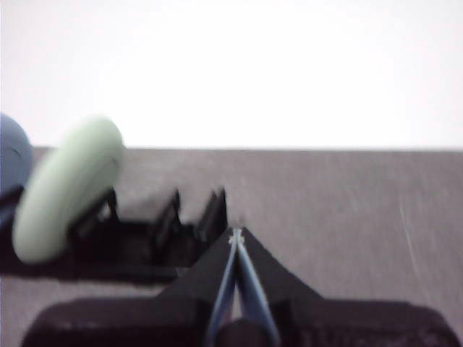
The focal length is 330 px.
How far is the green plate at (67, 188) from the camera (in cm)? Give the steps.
Physical span ~ 17.6 cm
Opposite edges: (15, 253), (114, 124)
Apparent span = sqrt((114 - 15)**2 + (253 - 124)**2) = 163 px
Distance = focal length * physical span / apparent span = 330 * 17.6 / 163 = 35.6 cm
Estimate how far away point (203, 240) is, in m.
0.348
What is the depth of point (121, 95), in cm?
78.6
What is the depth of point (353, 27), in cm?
67.1
